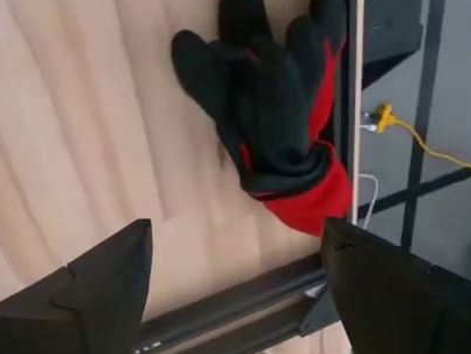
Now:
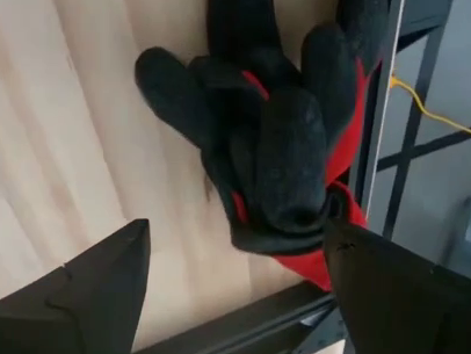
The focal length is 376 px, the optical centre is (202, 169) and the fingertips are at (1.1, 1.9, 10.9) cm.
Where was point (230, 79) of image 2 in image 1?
[235, 53]
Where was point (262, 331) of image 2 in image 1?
[271, 297]
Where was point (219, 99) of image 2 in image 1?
[228, 73]
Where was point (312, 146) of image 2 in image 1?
[294, 93]
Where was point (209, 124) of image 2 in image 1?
[221, 94]
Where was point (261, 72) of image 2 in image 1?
[257, 47]
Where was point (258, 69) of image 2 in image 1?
[255, 45]
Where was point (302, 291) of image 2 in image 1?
[306, 262]
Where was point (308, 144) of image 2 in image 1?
[290, 87]
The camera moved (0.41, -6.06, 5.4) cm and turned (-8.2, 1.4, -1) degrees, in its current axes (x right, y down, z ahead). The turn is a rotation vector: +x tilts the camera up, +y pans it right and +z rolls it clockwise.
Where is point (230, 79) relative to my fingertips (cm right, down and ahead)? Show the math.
Same point in image 1: (235, 53)
Lens distortion: small
Corrected for the turn = (235, 53) rotated by (8.2, -1.4, 1) degrees = (230, -8)
Disparity in y = -8 - 79 = -87 px
Pixels from centre = -8 - 169 = -177 px
Depth = (focal length * move down - pixels from centre * move ahead) / disparity = (376 * (-6.06) - (-177) * 5.4) / (-87) = (-2278.56 - (-955.8)) / (-87) = -1322.76 / (-87) = 15.2 cm
Right of the camera = (x - centre x) * depth / focal length = (230 - 202) * 15.2 / 376 = 1.1 cm
Down from the camera = (y - centre y) * depth / focal length = (79 - 169) * 15.2 / 376 = -3.6 cm
From the fingertips = (right, down, depth) - fingertips = (1.1, -3.6, 15.2) - (1.1, 1.9, 10.9) = (0.0, -5.5, 4.3) cm
Between the fingers? no
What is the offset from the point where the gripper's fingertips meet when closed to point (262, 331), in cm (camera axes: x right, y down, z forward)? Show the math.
Same point in image 1: (271, 297)
Lens distortion: small
Corrected for the turn = (271, 297) rotated by (8.2, -1.4, 1) degrees = (257, 240)
Disparity in y = 240 - 331 = -91 px
Pixels from centre = 240 - 169 = 71 px
Depth = (focal length * move down - pixels from centre * move ahead) / disparity = (376 * (-6.06) - 71 * 5.4) / (-91) = (-2278.56 - 383.4) / (-91) = -2661.96 / (-91) = 29.3 cm
Right of the camera = (x - centre x) * depth / focal length = (262 - 202) * 29.3 / 376 = 4.7 cm
Down from the camera = (y - centre y) * depth / focal length = (331 - 169) * 29.3 / 376 = 12.6 cm
From the fingertips = (right, down, depth) - fingertips = (4.7, 12.6, 29.3) - (1.1, 1.9, 10.9) = (3.6, 10.7, 18.4) cm
Between the fingers? no
